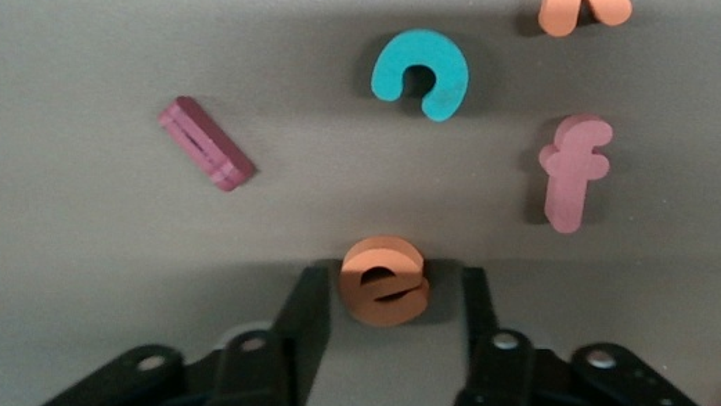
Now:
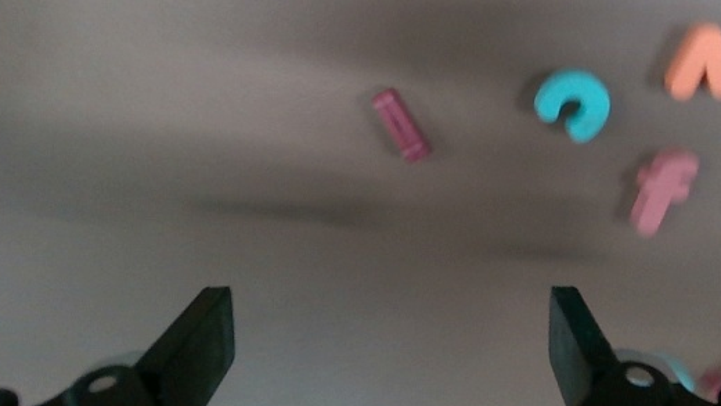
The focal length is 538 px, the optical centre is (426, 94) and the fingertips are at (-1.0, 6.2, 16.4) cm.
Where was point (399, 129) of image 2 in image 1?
[198, 147]
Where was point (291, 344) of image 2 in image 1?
out of view
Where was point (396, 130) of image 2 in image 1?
[196, 150]
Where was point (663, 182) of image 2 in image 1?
[572, 158]
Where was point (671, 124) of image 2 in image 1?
[565, 76]
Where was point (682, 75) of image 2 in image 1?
[557, 7]
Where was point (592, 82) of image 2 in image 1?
[436, 39]
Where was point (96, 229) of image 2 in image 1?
out of view
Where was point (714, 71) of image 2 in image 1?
out of view
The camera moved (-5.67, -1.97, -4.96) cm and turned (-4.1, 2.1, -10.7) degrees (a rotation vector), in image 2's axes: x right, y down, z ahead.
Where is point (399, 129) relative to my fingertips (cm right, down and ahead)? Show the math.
Same point in image 1: (198, 147)
Lens distortion: small
Without the rotation = (198, 147) rotated by (4.1, -2.1, 10.7) degrees = (172, 63)
Parallax in x = 172 - 399 = -227 px
Pixels from centre = 172 - 426 = -254 px
Depth = (focal length * move right - pixels from centre * move ahead) / parallax = (538 * (-5.67) - (-254) * (-4.96)) / (-227) = (-3050.46 - 1259.84) / (-227) = -4310.3 / (-227) = 19.0 cm
Right of the camera = (x - centre x) * depth / focal length = (399 - 426) * 19.0 / 538 = -1.0 cm
Down from the camera = (y - centre y) * depth / focal length = (129 - 94) * 19.0 / 538 = 1.2 cm
Offset = (right, down, depth) - fingertips = (-1.0, 1.2, 19.0) - (-1.0, 6.2, 16.4) = (0.0, -5.0, 2.6) cm
Between the fingers? no
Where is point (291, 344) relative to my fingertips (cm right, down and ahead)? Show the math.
Same point in image 1: out of view, so can't triangulate
Estimated depth ≈ 22.8 cm
Right of the camera = (x - centre x) * depth / focal length = (291 - 426) * 22.8 / 538 = -5.7 cm
Down from the camera = (y - centre y) * depth / focal length = (344 - 94) * 22.8 / 538 = 10.6 cm
Offset = (right, down, depth) - fingertips = (-5.7, 10.6, 22.8) - (-1.0, 6.2, 16.4) = (-4.7, 4.4, 6.4) cm
Between the fingers? no
